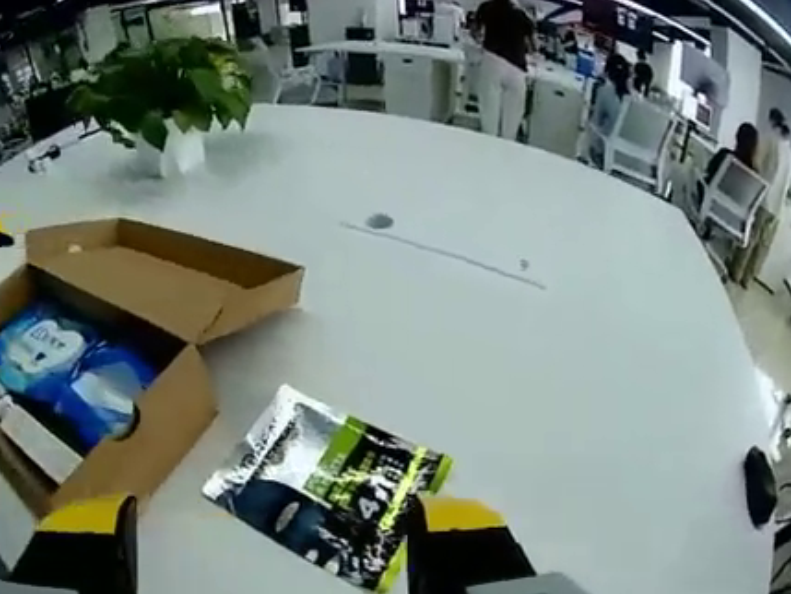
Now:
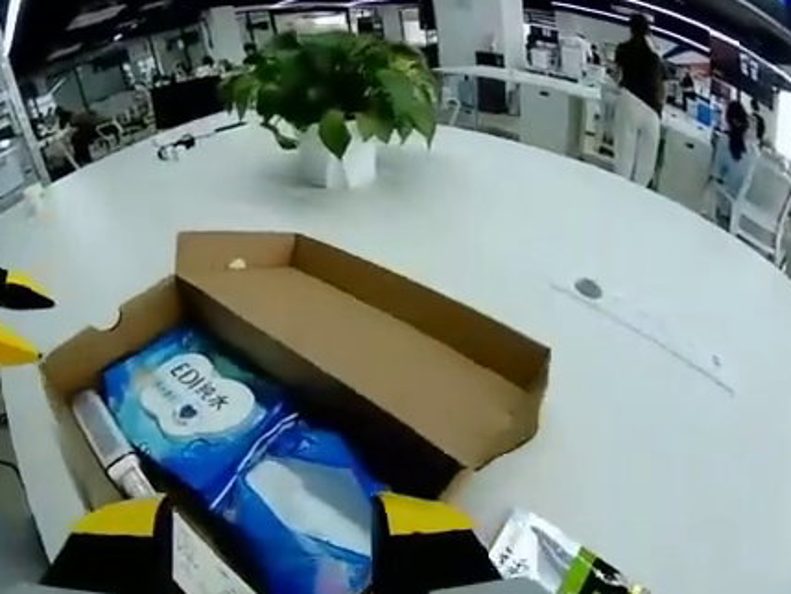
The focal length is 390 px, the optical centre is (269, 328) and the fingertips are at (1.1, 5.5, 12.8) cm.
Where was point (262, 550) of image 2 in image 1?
[78, 425]
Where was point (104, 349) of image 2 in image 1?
out of view
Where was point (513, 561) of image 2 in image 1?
[279, 429]
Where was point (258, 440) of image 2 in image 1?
[81, 363]
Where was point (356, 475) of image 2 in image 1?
[134, 367]
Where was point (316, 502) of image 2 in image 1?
[110, 390]
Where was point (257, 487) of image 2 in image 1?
[77, 390]
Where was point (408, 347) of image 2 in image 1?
[189, 285]
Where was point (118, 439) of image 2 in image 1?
out of view
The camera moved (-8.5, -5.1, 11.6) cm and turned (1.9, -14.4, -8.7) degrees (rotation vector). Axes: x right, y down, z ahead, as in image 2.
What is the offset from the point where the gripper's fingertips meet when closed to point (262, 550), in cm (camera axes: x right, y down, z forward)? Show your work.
Match in image 1: (78, 425)
Lens distortion: too large to triangulate
Estimated depth ≈ 18.5 cm
Right of the camera ≈ -0.3 cm
Down from the camera ≈ 11.9 cm
From the fingertips = (right, down, depth) - fingertips = (-0.3, 11.9, 18.5) - (1.1, 5.5, 12.8) = (-1.4, 6.4, 5.7) cm
Between the fingers? no
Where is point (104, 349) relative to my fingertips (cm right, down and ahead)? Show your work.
Match in image 1: out of view, so can't triangulate
Estimated depth ≈ 32.6 cm
Right of the camera ≈ -14.7 cm
Down from the camera ≈ 1.8 cm
From the fingertips = (right, down, depth) - fingertips = (-14.7, 1.8, 32.6) - (1.1, 5.5, 12.8) = (-15.8, -3.7, 19.8) cm
Between the fingers? no
